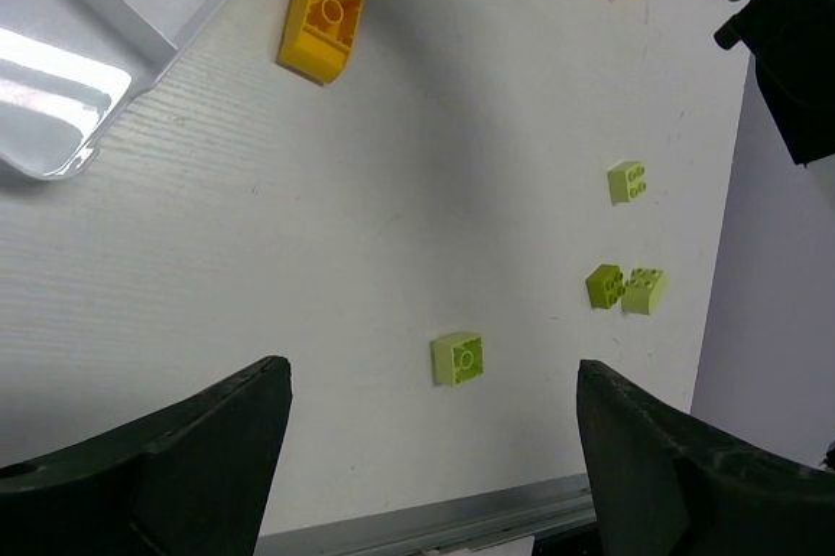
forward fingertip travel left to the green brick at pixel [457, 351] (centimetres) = 15.5
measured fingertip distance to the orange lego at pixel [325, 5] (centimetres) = 24.9
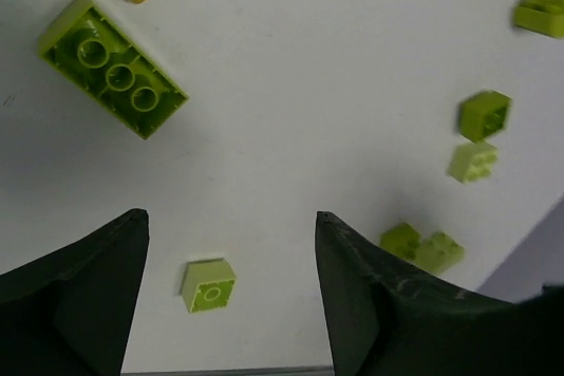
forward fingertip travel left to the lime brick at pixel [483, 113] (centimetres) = 16.5
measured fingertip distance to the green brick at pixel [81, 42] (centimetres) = 9.9
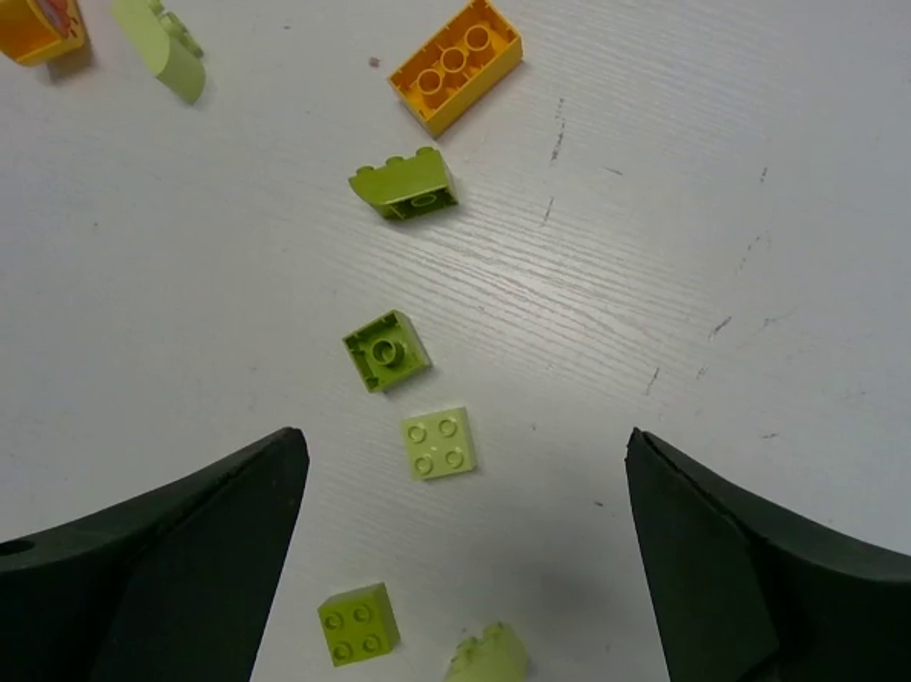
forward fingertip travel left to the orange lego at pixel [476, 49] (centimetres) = 23.1
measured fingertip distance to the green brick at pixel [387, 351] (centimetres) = 16.9
